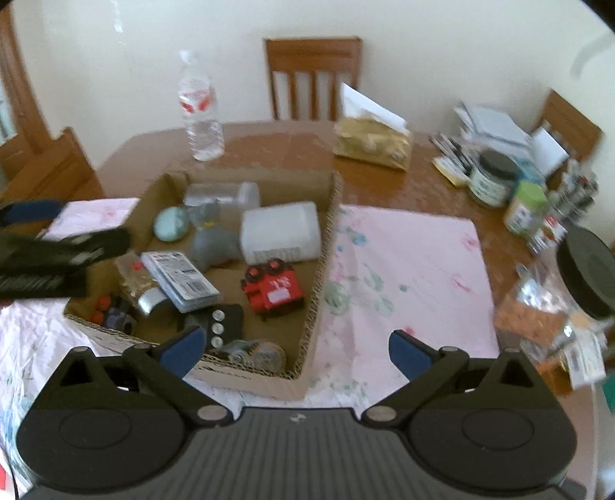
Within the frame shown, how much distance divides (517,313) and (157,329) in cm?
39.5

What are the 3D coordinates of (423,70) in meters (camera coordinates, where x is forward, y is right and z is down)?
(0.910, 0.520, -0.811)

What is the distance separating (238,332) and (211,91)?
0.41 m

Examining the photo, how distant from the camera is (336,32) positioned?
0.85 metres

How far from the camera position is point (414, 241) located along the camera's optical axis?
1.148 ft

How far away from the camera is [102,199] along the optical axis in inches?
18.50

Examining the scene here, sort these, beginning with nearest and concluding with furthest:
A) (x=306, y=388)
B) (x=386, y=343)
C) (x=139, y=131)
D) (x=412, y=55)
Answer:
(x=306, y=388) < (x=386, y=343) < (x=412, y=55) < (x=139, y=131)

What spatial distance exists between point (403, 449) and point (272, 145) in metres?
0.56

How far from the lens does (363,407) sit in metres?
0.23

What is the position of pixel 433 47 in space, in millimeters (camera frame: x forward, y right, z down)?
(816, 546, -886)

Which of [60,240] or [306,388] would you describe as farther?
[306,388]

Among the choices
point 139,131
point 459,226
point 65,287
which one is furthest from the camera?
point 139,131

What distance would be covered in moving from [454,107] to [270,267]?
4.093 ft

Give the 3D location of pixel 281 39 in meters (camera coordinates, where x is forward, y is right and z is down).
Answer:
(0.868, -0.070, -0.886)

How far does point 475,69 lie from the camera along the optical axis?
83.3 centimetres

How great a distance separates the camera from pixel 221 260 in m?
0.31

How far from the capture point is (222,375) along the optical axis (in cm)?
20.4

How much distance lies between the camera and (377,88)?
40.24 inches

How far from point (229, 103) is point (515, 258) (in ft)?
4.22

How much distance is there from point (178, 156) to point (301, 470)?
24.06 inches

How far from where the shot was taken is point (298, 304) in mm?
267

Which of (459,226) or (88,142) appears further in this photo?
(88,142)
